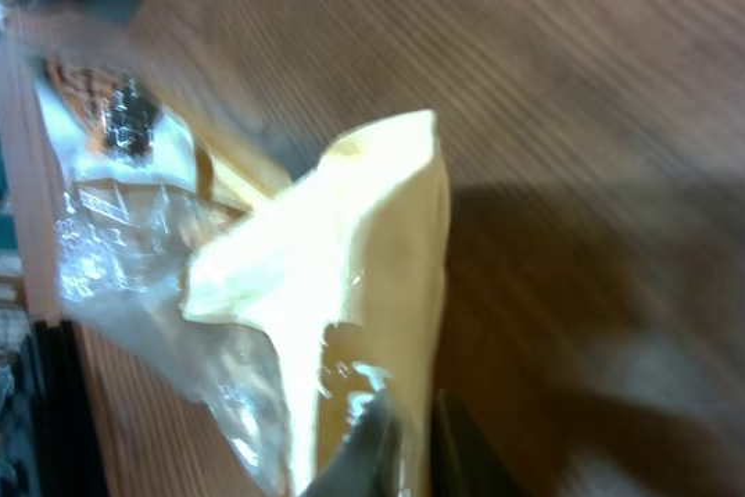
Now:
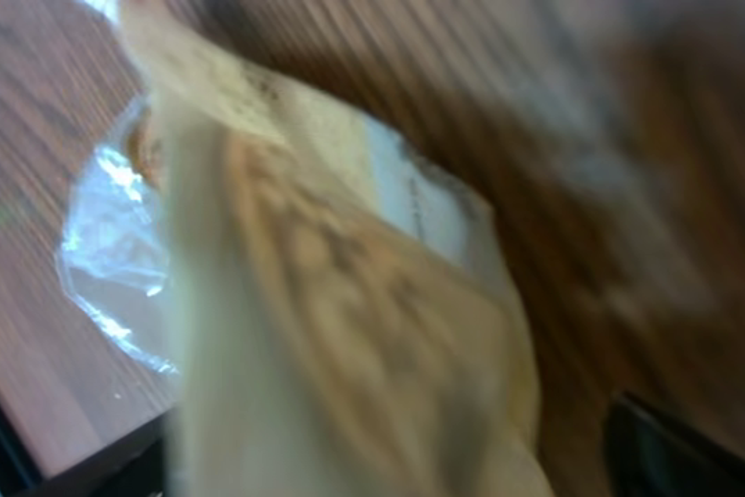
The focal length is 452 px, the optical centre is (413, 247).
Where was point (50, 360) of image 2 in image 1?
out of view
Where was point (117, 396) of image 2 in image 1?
out of view
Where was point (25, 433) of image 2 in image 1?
out of view
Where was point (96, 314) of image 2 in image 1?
out of view
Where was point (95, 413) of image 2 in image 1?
out of view
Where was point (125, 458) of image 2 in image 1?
on the gripper
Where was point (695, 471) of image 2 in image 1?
on the gripper
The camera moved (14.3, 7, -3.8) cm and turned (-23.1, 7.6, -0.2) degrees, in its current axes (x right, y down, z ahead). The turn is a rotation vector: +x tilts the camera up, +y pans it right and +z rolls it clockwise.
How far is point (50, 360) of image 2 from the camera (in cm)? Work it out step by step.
Same point in image 1: out of view, so can't triangulate
Depth by eye ≈ 23.2 cm
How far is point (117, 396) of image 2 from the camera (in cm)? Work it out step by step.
Same point in image 1: out of view, so can't triangulate
Depth by eye ≈ 21.0 cm
